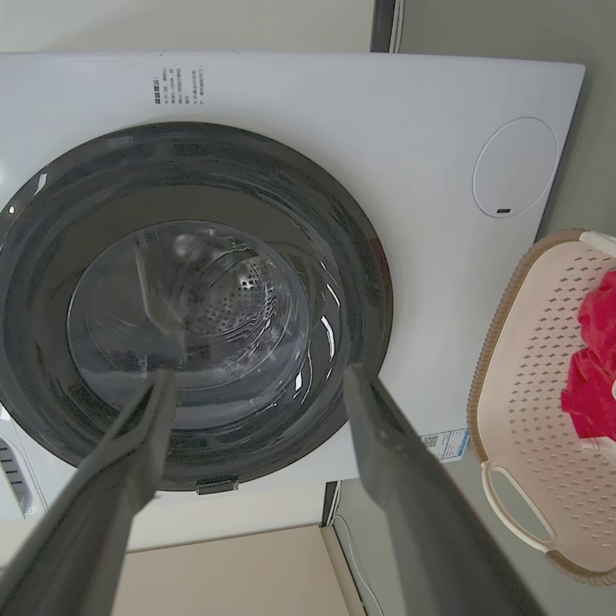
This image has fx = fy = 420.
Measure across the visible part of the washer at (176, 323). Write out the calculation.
Real span ~ 60.6 cm
Edge pixels: (167, 53), (182, 500)
Span in the image = sqrt((182 - 167)**2 + (500 - 53)**2) = 447 px
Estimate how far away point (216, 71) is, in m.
0.415
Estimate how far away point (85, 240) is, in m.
0.477
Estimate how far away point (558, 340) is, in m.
0.488
